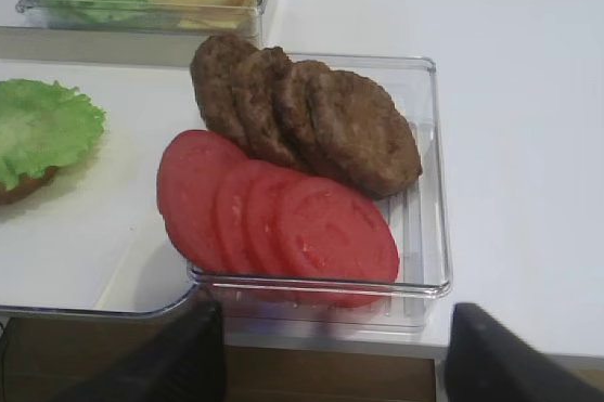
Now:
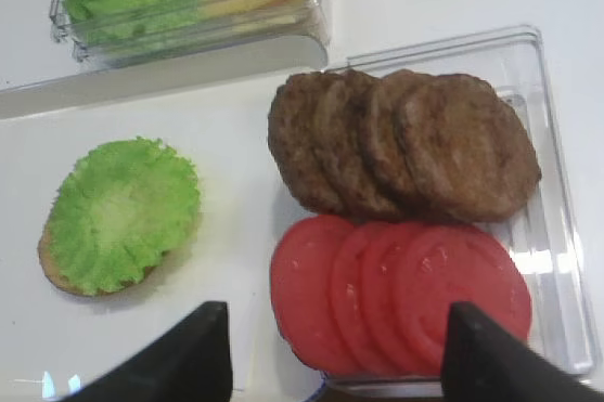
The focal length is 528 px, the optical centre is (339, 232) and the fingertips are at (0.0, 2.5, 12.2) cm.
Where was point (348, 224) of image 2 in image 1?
[246, 156]
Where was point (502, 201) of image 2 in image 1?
[388, 171]
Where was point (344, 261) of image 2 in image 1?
[235, 177]
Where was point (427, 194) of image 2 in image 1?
[325, 144]
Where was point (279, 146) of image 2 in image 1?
[200, 70]
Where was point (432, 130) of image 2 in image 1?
[338, 100]
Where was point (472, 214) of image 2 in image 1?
[360, 170]
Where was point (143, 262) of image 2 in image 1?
[21, 171]
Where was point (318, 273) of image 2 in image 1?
[208, 177]
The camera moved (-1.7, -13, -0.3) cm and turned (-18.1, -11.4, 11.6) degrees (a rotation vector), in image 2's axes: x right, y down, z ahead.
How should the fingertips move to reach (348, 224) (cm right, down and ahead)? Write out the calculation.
In image 1: (246, 156)
Lens distortion: small
Without the rotation = (246, 156) rotated by (18.1, 11.4, -11.6) degrees = (316, -13)
Shift in y = -13 - 224 = -237 px
Pixels from centre = -13 - 232 = -245 px
Depth = (focal length * move down - pixels from centre * move ahead) / shift = (528 * (-13) - (-245) * (-0.3)) / (-237) = (-6864 - 73.5) / (-237) = -6937.5 / (-237) = 29.3 cm
Right of the camera = (x - centre x) * depth / focal length = (348 - 339) * 29.3 / 528 = 0.5 cm
Down from the camera = (y - centre y) * depth / focal length = (224 - 232) * 29.3 / 528 = -0.4 cm
Offset = (right, down, depth) - fingertips = (0.5, -0.4, 29.3) - (0.0, 2.5, 12.2) = (0.5, -2.9, 17.1) cm
Between the fingers? no
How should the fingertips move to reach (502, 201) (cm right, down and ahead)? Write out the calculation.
In image 1: (388, 171)
Lens distortion: small
Without the rotation = (388, 171) rotated by (18.1, 11.4, -11.6) degrees = (474, -38)
Shift in y = -38 - 201 = -239 px
Pixels from centre = -38 - 232 = -270 px
Depth = (focal length * move down - pixels from centre * move ahead) / shift = (528 * (-13) - (-270) * (-0.3)) / (-239) = (-6864 - 81) / (-239) = -6945 / (-239) = 29.1 cm
Right of the camera = (x - centre x) * depth / focal length = (502 - 339) * 29.1 / 528 = 9.0 cm
Down from the camera = (y - centre y) * depth / focal length = (201 - 232) * 29.1 / 528 = -1.7 cm
Offset = (right, down, depth) - fingertips = (9.0, -1.7, 29.1) - (0.0, 2.5, 12.2) = (9.0, -4.2, 16.9) cm
Between the fingers? no
